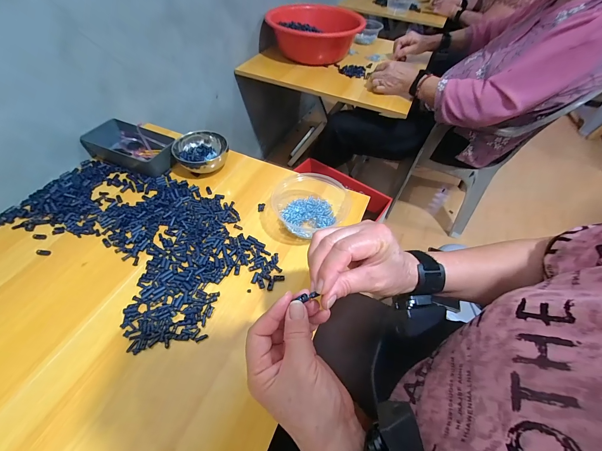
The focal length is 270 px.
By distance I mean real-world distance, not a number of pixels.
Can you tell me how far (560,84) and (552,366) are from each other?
69.6 centimetres

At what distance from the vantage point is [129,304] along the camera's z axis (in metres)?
0.388

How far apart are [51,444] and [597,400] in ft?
1.635

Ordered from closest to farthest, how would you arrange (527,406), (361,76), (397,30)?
(527,406) < (361,76) < (397,30)

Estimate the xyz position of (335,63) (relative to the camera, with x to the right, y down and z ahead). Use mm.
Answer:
(125, -584, 955)

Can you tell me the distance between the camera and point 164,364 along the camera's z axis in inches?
13.72

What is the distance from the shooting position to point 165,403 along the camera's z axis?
0.323m

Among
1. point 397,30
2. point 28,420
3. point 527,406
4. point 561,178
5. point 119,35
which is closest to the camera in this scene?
point 527,406

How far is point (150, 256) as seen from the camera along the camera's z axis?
17.34 inches

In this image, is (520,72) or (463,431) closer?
(463,431)

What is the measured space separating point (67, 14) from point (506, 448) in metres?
0.821

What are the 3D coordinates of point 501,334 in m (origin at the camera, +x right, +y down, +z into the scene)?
(0.179, 0.097, 0.236)

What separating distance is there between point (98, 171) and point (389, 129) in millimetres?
780

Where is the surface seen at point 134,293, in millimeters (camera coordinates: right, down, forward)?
(-251, 102, 400)

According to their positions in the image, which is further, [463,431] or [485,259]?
[485,259]

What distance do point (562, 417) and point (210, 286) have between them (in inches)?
15.57

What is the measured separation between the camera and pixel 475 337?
10.25 inches

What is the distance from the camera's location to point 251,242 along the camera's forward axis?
1.532ft

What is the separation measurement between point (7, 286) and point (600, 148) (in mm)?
2464

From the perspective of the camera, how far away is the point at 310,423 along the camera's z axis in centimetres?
20.9

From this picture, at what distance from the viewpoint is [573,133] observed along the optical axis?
5.294 feet

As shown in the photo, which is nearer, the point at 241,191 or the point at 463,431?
the point at 463,431

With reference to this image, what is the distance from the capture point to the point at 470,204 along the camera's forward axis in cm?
99.5
